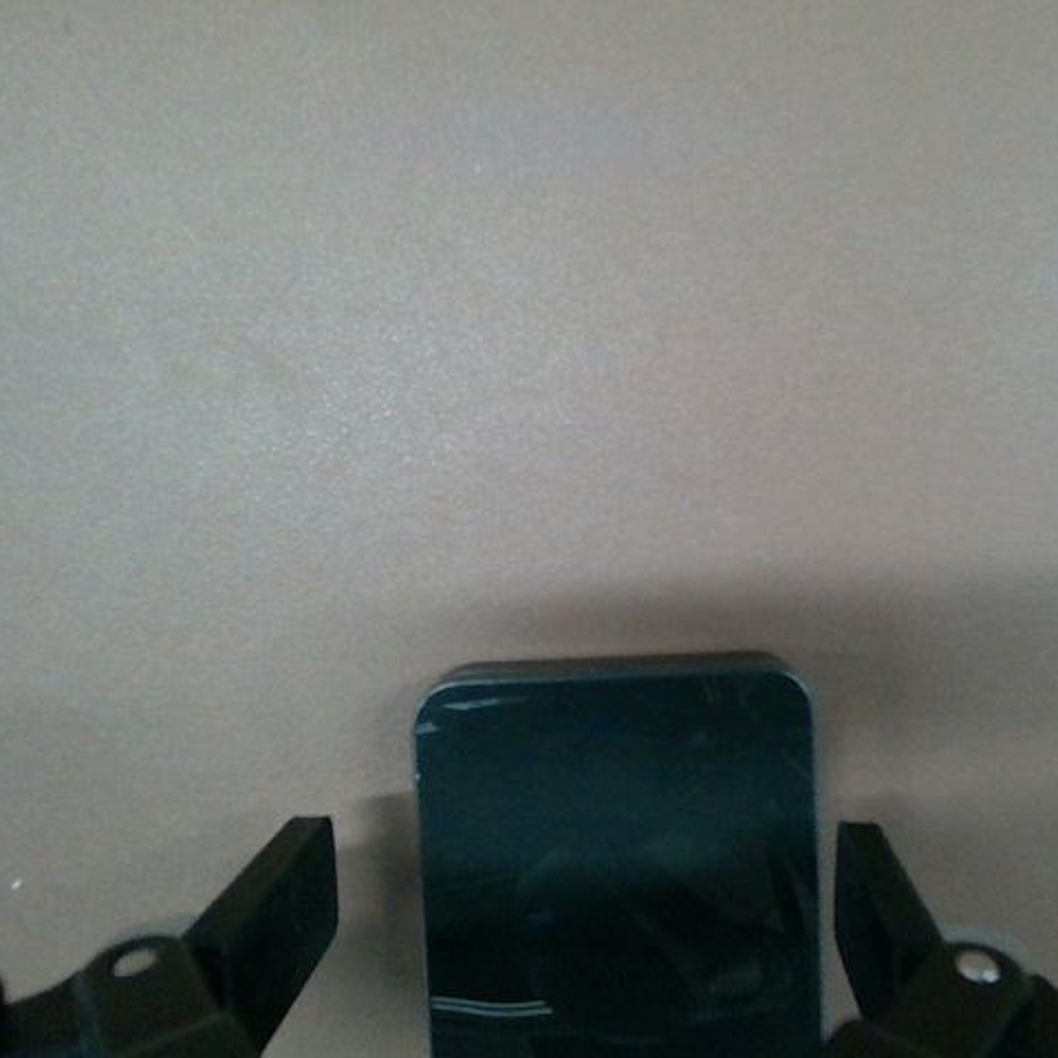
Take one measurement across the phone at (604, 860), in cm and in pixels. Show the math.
Actual span ~ 7.1 cm
Edges: (421, 867), (815, 854)
Apparent span = sqrt((815 - 421)**2 + (867 - 854)**2) = 394 px
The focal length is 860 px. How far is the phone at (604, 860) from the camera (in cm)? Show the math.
Depth = focal length * actual span / apparent span = 860 * 7.1 / 394 = 15.5 cm
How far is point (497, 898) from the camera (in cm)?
15.3
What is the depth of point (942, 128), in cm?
16.7
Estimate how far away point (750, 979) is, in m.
0.154
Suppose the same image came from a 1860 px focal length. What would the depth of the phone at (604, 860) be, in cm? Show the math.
Depth = focal length * actual span / apparent span = 1860 * 7.1 / 394 = 33.5 cm
